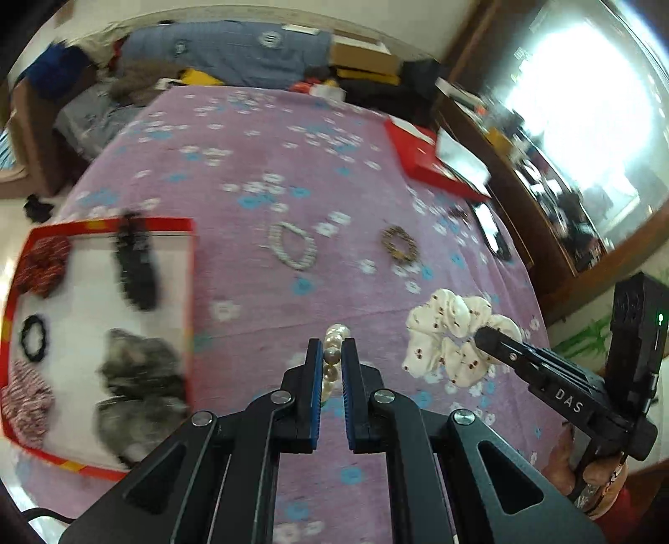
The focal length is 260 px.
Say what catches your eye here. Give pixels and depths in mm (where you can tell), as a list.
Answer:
- pearl bracelet (335, 335)
- red-rimmed tray (184, 293): 231 mm
- black clip (136, 268): 195 mm
- white bead bracelet (293, 247)
- brown bead bracelet (399, 245)

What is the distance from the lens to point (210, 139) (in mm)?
363

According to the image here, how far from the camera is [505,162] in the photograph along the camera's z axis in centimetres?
62.4

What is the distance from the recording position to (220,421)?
0.07 meters

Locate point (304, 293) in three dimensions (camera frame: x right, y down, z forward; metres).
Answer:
(-0.032, 0.015, 0.281)

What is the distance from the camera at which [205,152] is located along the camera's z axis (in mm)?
344

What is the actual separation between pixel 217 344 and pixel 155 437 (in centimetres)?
11.1

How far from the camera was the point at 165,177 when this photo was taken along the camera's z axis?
29.7cm

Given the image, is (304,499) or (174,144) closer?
(304,499)

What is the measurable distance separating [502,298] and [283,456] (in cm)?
42.7

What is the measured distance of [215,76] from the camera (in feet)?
3.31

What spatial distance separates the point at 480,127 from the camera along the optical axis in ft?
2.40

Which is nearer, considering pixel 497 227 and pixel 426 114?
pixel 497 227

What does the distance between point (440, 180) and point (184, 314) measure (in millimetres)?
516

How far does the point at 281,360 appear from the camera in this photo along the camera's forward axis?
0.778ft

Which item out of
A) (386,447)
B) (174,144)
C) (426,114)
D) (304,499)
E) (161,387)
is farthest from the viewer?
(426,114)

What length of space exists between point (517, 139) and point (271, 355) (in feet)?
3.38

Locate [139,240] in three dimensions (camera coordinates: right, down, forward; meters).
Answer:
(-0.195, -0.039, 0.203)
